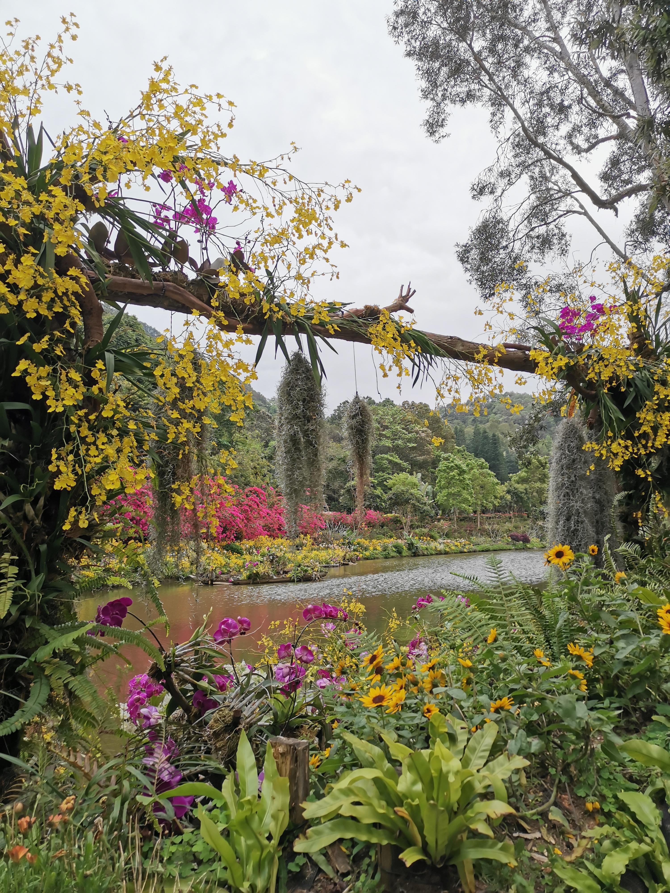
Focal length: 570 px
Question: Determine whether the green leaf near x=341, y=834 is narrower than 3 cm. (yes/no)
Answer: No

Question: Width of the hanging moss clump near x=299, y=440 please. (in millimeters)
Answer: 296 mm

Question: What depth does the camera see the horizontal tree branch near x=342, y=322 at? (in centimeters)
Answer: 342 cm

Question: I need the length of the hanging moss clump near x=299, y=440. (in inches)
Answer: 48 in

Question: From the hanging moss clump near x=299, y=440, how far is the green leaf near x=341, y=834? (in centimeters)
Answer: 230 cm

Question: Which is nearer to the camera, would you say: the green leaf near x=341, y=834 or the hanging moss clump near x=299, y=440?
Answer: The green leaf

